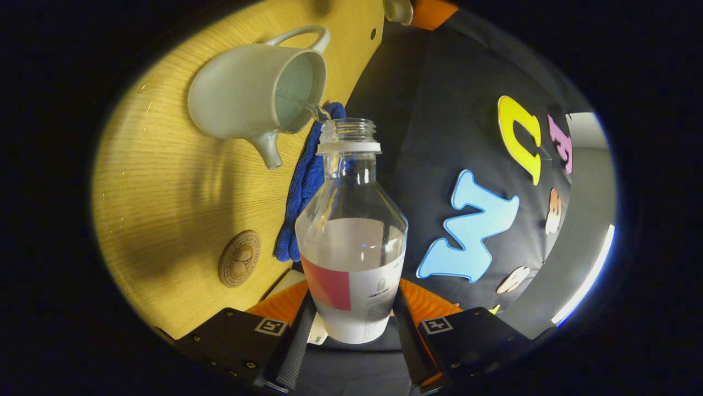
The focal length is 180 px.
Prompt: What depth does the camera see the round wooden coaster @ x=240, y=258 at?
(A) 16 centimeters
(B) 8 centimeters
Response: (A)

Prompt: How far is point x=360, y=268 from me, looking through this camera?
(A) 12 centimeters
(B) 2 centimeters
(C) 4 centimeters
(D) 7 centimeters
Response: (D)

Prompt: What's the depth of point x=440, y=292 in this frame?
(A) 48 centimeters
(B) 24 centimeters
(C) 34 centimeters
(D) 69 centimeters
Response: (A)

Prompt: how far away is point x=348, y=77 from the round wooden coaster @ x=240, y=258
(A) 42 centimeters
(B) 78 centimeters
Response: (A)

